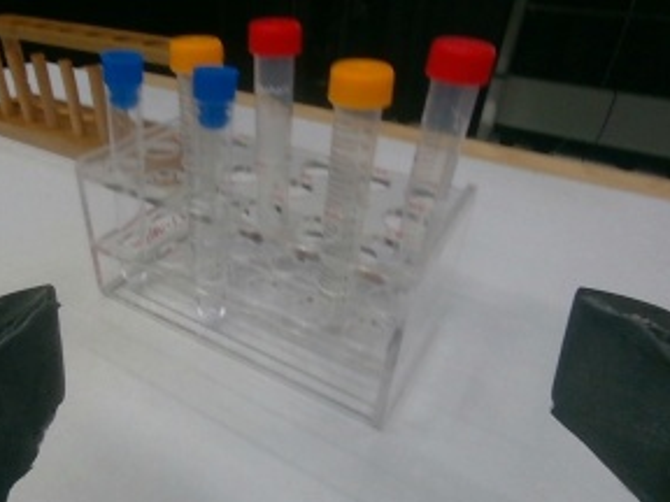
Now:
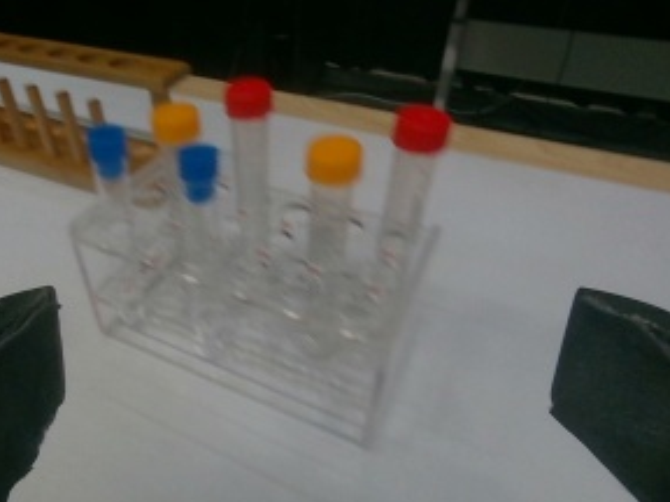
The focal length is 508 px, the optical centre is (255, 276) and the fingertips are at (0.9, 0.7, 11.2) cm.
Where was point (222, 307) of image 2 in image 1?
[229, 261]
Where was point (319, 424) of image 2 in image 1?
[328, 397]
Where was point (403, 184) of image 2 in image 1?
[436, 138]
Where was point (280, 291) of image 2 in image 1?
[292, 232]
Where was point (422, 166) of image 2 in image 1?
[461, 104]
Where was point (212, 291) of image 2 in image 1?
[219, 227]
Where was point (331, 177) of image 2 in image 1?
[357, 101]
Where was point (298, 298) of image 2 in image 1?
[312, 240]
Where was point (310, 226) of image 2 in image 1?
[330, 176]
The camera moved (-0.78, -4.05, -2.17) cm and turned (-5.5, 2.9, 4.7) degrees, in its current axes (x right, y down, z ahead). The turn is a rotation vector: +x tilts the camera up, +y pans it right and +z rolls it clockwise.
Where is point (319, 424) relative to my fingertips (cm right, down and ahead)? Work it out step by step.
Same point in image 1: (328, 397)
Lens distortion: small
Without the rotation = (328, 397) rotated by (5.5, -2.9, -4.7) degrees = (308, 341)
Disparity in y = 341 - 424 = -83 px
Pixels from centre = 341 - 276 = 65 px
Depth = (focal length × move down - pixels from centre × move ahead) / disparity = (508 × (-4.05) - 65 × (-2.17)) / (-83) = (-2057.4 - (-141.05)) / (-83) = -1916.35 / (-83) = 23.1 cm
Right of the camera = (x - centre x) × depth / focal length = (319 - 255) × 23.1 / 508 = 2.9 cm
Down from the camera = (y - centre y) × depth / focal length = (424 - 276) × 23.1 / 508 = 6.7 cm
From the fingertips = (right, down, depth) - fingertips = (2.9, 6.7, 23.1) - (0.9, 0.7, 11.2) = (2.0, 6.0, 11.9) cm
Between the fingers? no
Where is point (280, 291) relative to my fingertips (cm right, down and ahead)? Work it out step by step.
Same point in image 1: (292, 232)
Lens distortion: small
Without the rotation = (292, 232) rotated by (5.5, -2.9, -4.7) degrees = (261, 181)
Disparity in y = 181 - 291 = -110 px
Pixels from centre = 181 - 276 = -95 px
Depth = (focal length × move down - pixels from centre × move ahead) / disparity = (508 × (-4.05) - (-95) × (-2.17)) / (-110) = (-2057.4 - 206.15) / (-110) = -2263.55 / (-110) = 20.6 cm
Right of the camera = (x - centre x) × depth / focal length = (280 - 255) × 20.6 / 508 = 1.0 cm
Down from the camera = (y - centre y) × depth / focal length = (291 - 276) × 20.6 / 508 = 0.6 cm
From the fingertips = (right, down, depth) - fingertips = (1.0, 0.6, 20.6) - (0.9, 0.7, 11.2) = (0.1, -0.1, 9.4) cm
Between the fingers? no
